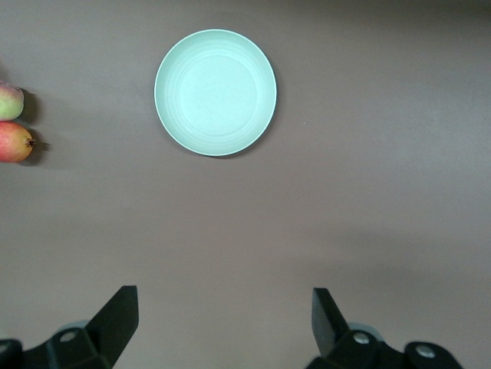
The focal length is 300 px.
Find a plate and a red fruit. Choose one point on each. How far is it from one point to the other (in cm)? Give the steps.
Plate: pixel (215, 91), depth ≈ 56.8 cm
Red fruit: pixel (18, 142), depth ≈ 55.8 cm
Gap across the image ≈ 38.8 cm
Depth gap = 56.8 - 55.8 = 1.0 cm
Total distance = sqrt(gap across the image^2 + depth gap^2) = sqrt(38.8^2 + 1.0^2) = 38.8 cm
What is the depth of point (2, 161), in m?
0.56
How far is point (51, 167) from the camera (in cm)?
61.1
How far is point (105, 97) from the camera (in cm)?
58.6
